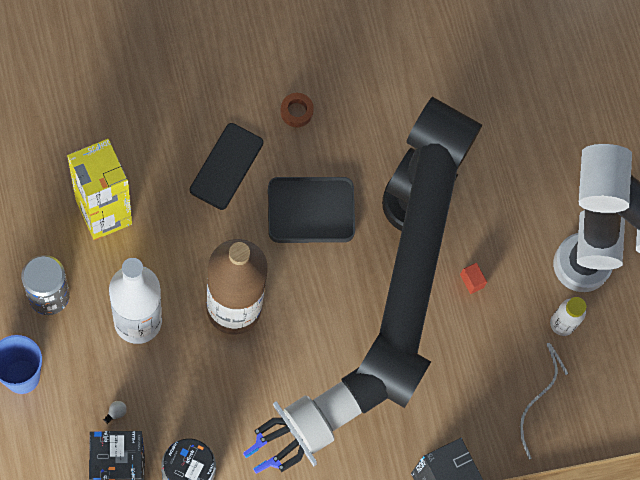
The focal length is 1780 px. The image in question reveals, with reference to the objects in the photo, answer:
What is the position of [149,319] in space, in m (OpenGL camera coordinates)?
(-0.259, -0.121, -2.704)

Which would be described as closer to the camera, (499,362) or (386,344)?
(386,344)

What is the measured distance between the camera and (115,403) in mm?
2767

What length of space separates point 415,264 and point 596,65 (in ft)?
2.048

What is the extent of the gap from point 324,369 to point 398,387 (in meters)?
0.282

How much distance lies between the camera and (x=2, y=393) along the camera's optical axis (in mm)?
2784

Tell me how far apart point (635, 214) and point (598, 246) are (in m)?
0.206

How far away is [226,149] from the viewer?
2.921 meters

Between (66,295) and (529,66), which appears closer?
(66,295)

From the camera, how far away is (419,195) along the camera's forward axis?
8.638 ft

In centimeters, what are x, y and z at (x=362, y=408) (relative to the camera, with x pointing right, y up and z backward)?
(6.2, -24.4, -257.9)

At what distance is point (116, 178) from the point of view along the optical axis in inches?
105.14

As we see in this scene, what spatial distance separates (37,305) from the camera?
9.100 feet

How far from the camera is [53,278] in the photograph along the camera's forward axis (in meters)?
2.718

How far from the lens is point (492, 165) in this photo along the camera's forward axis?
2.955 meters

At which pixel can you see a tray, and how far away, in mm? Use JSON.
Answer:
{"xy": [311, 210], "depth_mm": 2906}

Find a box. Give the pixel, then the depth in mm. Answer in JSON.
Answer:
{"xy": [116, 455], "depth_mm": 2570}

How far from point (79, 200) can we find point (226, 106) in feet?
1.015

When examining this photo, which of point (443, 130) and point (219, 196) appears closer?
point (443, 130)
